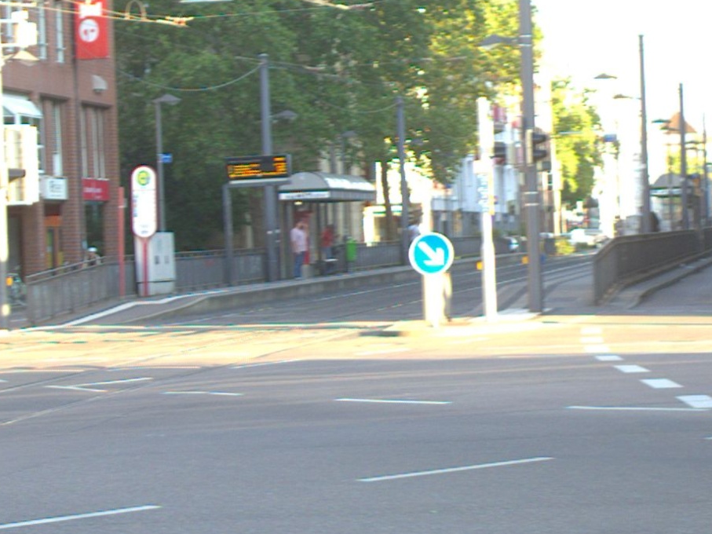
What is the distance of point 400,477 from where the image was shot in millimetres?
16642

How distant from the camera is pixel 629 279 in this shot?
51.4 metres

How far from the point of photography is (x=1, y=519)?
49.8 ft

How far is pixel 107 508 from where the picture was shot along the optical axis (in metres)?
15.5

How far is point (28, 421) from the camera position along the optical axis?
24.0m

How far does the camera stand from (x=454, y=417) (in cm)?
2214
